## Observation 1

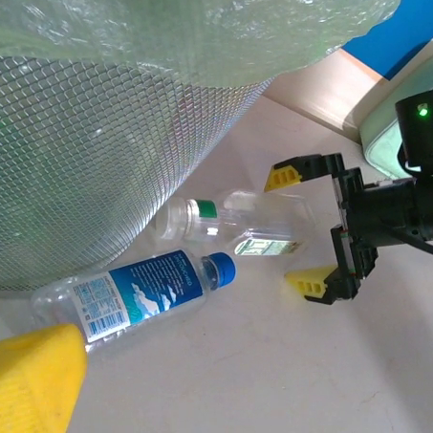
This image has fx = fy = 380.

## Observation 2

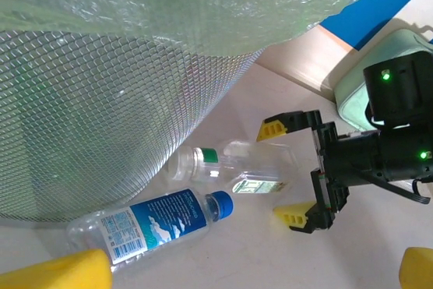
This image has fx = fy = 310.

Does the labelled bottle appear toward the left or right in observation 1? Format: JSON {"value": "left"}
